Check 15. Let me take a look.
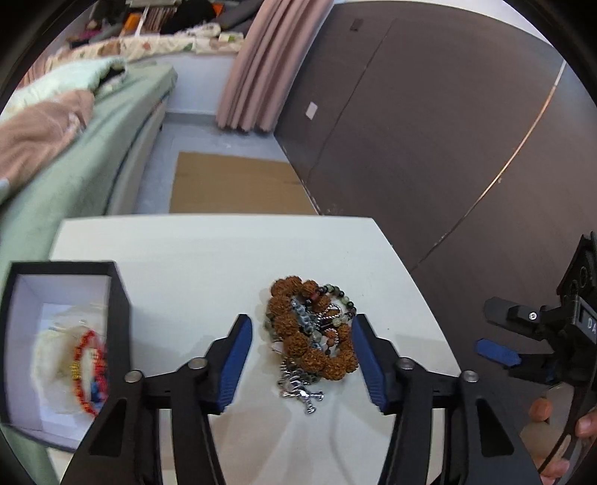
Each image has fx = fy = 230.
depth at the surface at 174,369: 13.4 cm.
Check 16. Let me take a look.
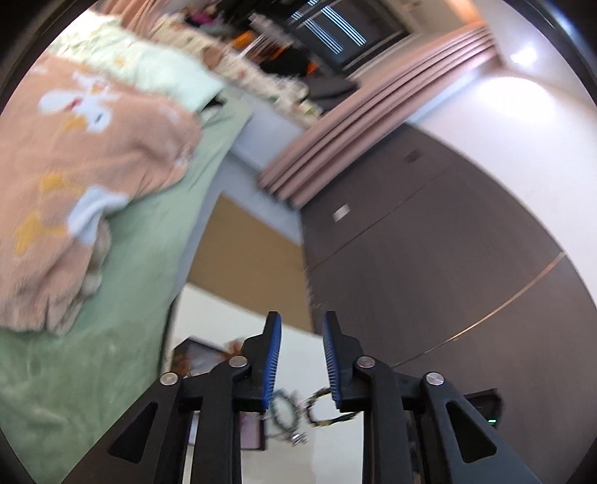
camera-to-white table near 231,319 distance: 33.3 cm.
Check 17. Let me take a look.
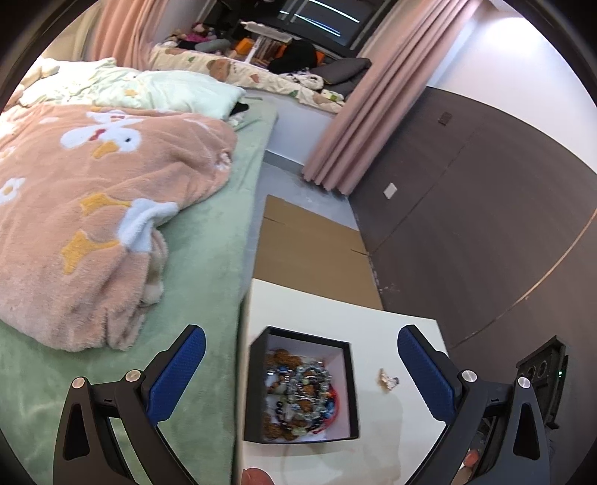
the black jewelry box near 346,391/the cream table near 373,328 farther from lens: The cream table.
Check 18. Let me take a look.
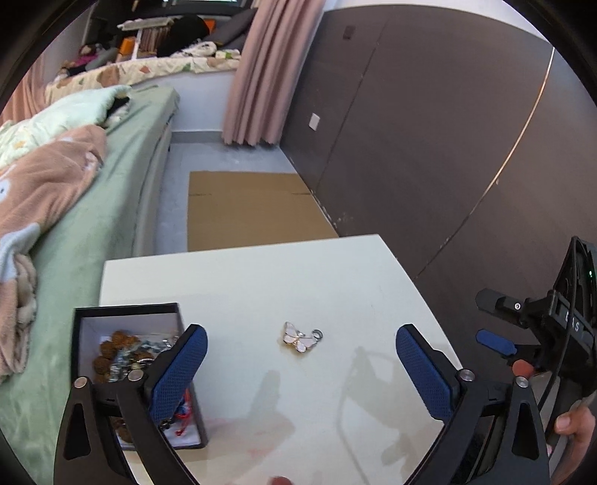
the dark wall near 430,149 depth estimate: 59.4 cm.
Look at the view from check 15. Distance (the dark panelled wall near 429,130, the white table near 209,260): 72.9 cm.
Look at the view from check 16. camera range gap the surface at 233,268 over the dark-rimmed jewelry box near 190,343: 81.5 cm.
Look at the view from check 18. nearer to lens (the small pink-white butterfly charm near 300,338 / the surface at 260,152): The small pink-white butterfly charm near 300,338.
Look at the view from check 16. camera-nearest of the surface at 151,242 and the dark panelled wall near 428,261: The surface at 151,242.
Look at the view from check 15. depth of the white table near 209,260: 20.4 cm.
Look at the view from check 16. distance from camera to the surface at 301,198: 173.8 cm.
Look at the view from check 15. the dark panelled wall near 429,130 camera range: 55.7 cm.
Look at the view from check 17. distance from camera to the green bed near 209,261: 30.5 cm.
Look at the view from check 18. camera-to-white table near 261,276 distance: 27.9 cm.
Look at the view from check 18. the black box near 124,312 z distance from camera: 14.5 cm.
